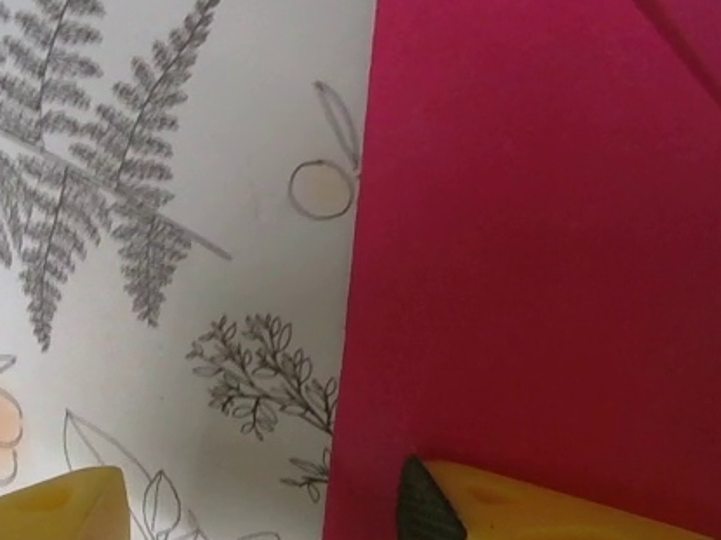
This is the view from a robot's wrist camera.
Only counting the approach direction, the paper at x=33, y=79 is forward of the fingertip plane by 30 mm.
To center the paper at x=33, y=79 on the tool axis, the gripper moves 34 mm left and 51 mm up.
